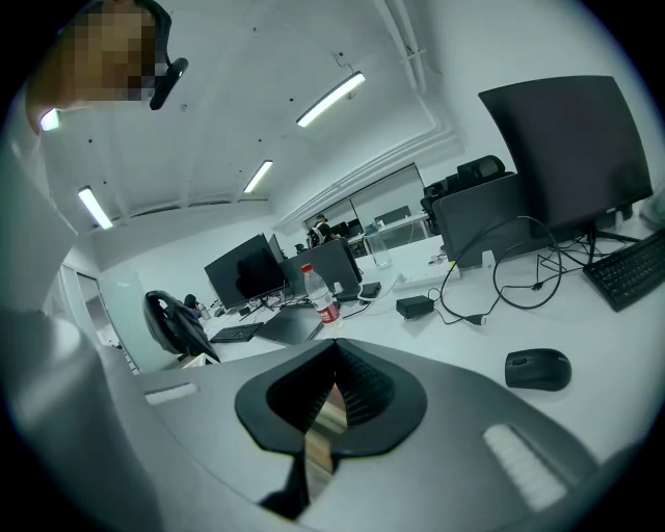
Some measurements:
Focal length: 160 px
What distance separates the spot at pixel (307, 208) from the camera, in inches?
Approx. 161.1 in

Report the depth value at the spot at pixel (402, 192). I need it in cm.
Approx. 314.7 cm

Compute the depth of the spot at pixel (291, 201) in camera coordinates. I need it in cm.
Approx. 461.6 cm

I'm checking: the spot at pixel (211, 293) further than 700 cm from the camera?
No

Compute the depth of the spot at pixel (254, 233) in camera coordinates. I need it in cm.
Approx. 446.8 cm

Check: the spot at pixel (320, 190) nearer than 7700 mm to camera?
Yes

